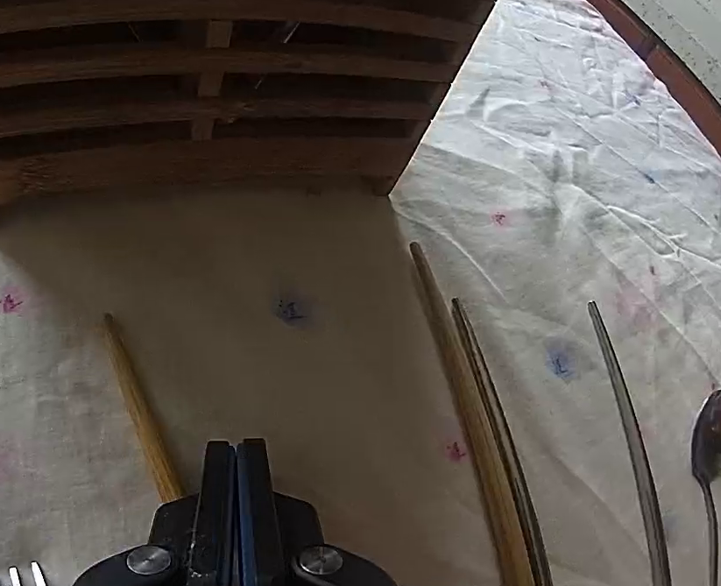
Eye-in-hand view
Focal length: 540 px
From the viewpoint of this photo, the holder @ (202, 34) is 11.1 cm away.
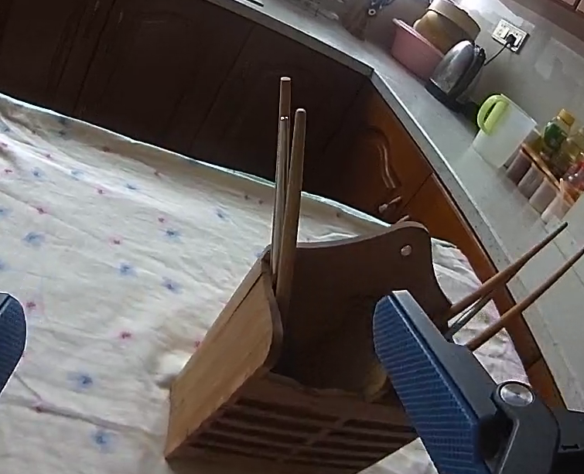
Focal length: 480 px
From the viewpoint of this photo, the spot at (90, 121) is 123.1 cm away.
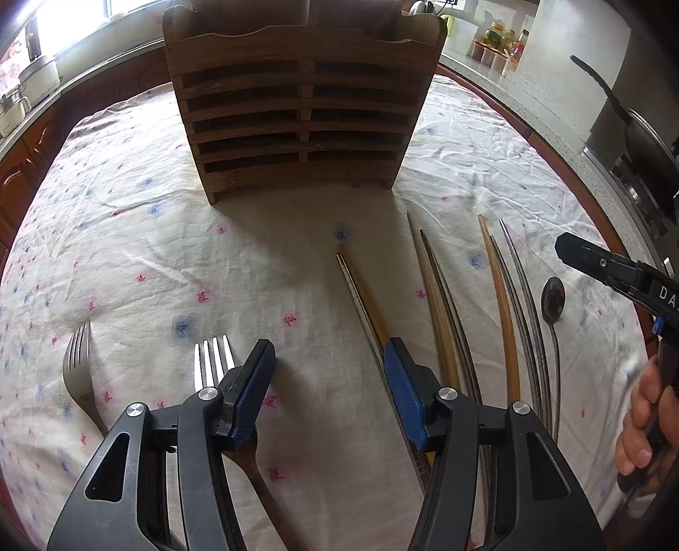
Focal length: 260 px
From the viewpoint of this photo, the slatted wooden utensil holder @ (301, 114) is 12.7 cm away.
